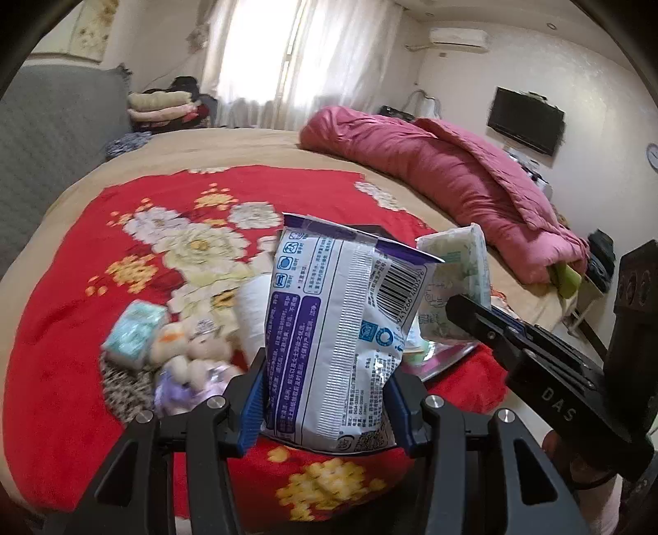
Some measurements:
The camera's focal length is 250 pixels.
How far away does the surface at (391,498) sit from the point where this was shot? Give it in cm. around 18.4 centimetres
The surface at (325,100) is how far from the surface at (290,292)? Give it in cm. around 318.0 centimetres
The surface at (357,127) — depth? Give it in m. around 1.014 metres
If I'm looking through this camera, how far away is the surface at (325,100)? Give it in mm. around 2388 millimetres
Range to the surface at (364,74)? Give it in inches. around 90.0 inches
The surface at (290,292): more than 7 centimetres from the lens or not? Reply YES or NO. YES
